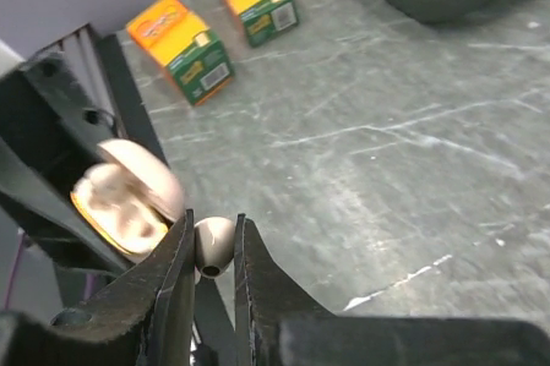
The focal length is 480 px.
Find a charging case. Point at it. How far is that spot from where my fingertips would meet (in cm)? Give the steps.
Where the fingertips would meet: at (215, 230), depth ≈ 14.9 cm
Charging case: at (135, 219), depth ≈ 21.9 cm
Forward = object depth − fingertip depth = 21.9 − 14.9 = 7.0 cm
Right of the fingertips ≈ -3.9 cm
Down from the fingertips ≈ 0.4 cm
Straight-line distance = √(forward² + right² + down²) = √(7.0² + (-3.9)² + 0.4²) = 8.0 cm
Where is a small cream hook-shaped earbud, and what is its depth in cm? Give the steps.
Pixel: (214, 231)
Edge pixels: (214, 217), (214, 277)
Apparent span = 277 − 217 = 60 px
True span ≈ 1.9 cm
Depth = focal length × true span / apparent span = 480 × 1.9 / 60 = 15.2 cm
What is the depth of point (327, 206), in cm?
49.5
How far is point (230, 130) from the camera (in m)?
0.575
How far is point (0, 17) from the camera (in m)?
0.675
